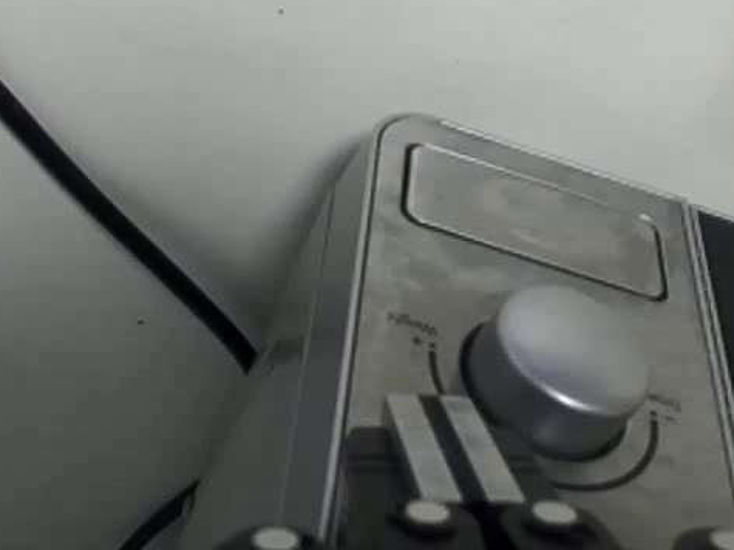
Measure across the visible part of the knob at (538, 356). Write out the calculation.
Real size ≈ 3.0 cm
Opposite edges: (486, 321), (629, 419)
Size in the image = √((629 - 486)² + (419 - 321)²) = 173 px
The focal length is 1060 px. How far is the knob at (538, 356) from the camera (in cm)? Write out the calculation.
Depth = focal length · real size / size in the image = 1060 · 3.0 / 173 = 18.4 cm
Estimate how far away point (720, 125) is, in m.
0.252
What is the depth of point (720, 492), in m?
0.194
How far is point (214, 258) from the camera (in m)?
0.312
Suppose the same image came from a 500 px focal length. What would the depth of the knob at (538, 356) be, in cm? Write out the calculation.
Depth = focal length · real size / size in the image = 500 · 3.0 / 173 = 8.7 cm
